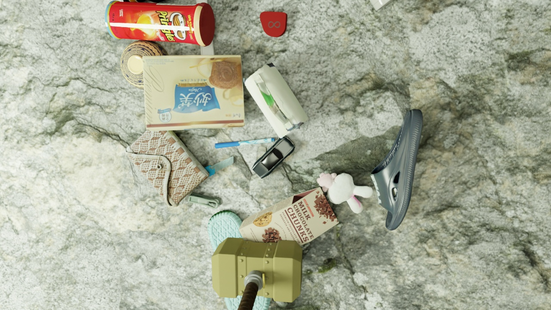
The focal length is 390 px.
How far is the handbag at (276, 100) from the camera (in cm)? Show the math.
Edges: (257, 70), (295, 128)
Actual size: about 14.4 cm
Size in the image = sqrt((295 - 257)^2 + (128 - 70)^2) = 69 px
Depth = focal length * actual size / size in the image = 390 * 14.4 / 69 = 81.4 cm
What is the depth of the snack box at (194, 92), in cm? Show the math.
Edges: (144, 92), (243, 92)
Actual size: about 21.3 cm
Size in the image = 243 - 144 = 99 px
Depth = focal length * actual size / size in the image = 390 * 21.3 / 99 = 83.9 cm
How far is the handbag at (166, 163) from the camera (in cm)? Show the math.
Edges: (141, 135), (191, 192)
Actual size: about 17.8 cm
Size in the image = sqrt((191 - 141)^2 + (192 - 135)^2) = 76 px
Depth = focal length * actual size / size in the image = 390 * 17.8 / 76 = 91.3 cm
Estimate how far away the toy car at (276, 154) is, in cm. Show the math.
Edges: (256, 174), (291, 140)
Actual size: about 11.0 cm
Size in the image = sqrt((291 - 256)^2 + (174 - 140)^2) = 49 px
Depth = focal length * actual size / size in the image = 390 * 11.0 / 49 = 87.6 cm
